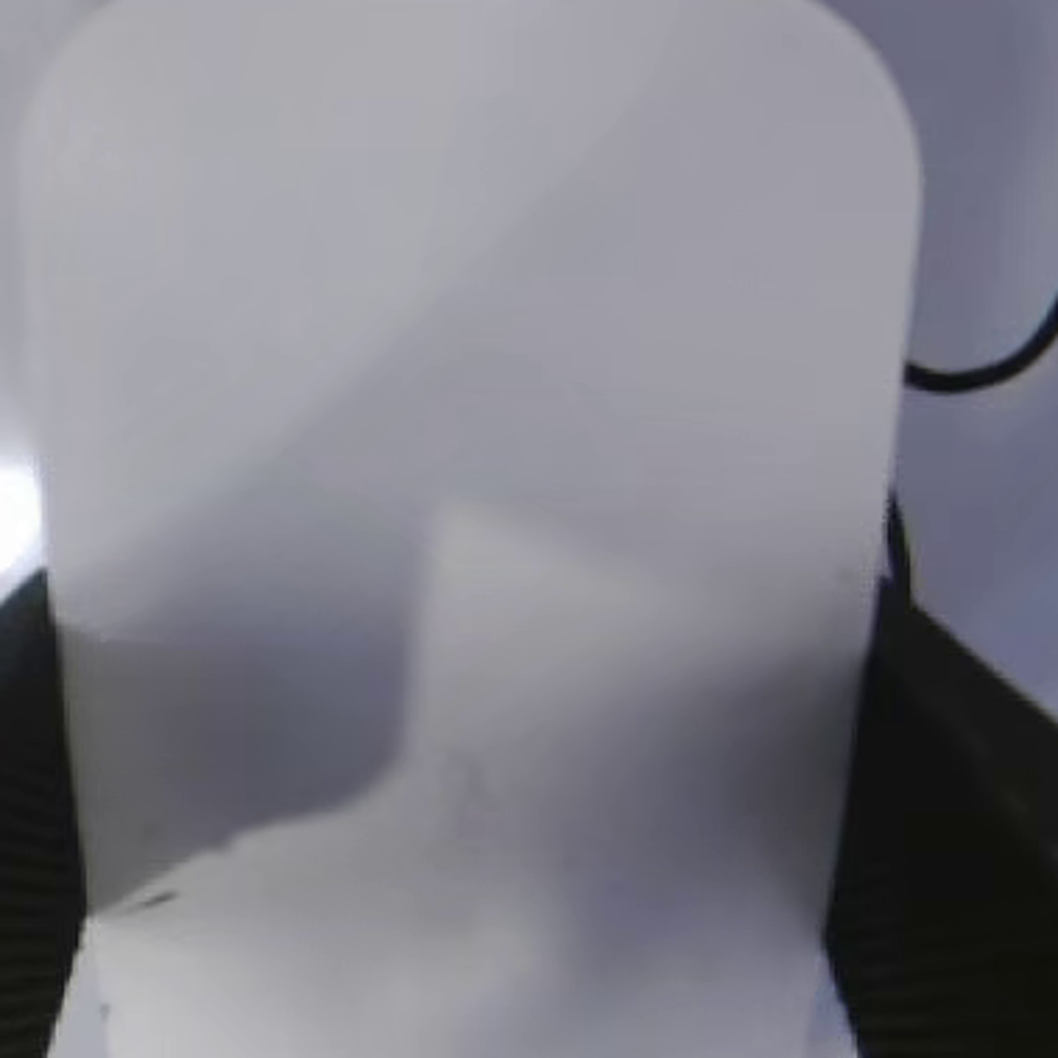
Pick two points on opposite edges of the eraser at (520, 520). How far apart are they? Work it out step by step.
True size ≈ 6.2 cm
Endpoints: (46, 520), (883, 520)
Size in the image = 883 - 46 = 837 px
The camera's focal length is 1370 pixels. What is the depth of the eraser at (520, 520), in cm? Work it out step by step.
Depth = focal length × true size / size in the image = 1370 × 6.2 / 837 = 10.1 cm
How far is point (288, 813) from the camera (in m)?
0.11
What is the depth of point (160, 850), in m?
0.11
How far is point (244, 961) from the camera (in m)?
0.11
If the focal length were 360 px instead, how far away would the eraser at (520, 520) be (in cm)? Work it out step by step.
Depth = focal length × true size / size in the image = 360 × 6.2 / 837 = 2.7 cm
